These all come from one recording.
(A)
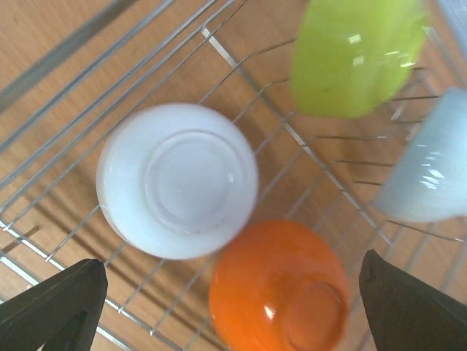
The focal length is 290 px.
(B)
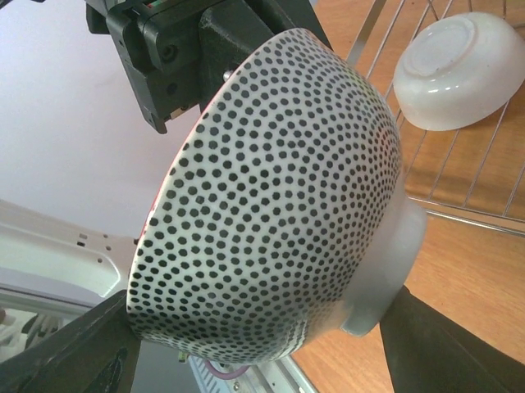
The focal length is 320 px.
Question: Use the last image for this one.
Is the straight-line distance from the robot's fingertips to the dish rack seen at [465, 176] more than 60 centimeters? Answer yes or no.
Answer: no

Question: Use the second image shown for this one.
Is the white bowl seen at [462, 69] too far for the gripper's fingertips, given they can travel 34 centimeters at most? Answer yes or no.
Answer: no

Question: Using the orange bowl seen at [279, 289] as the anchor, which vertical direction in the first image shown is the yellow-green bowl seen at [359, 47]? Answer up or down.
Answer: up

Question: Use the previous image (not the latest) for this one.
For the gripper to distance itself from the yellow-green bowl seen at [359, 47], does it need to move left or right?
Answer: left

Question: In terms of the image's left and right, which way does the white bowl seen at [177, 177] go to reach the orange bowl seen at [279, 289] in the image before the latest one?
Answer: right

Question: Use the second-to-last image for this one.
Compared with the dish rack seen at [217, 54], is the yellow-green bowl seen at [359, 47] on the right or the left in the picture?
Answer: right

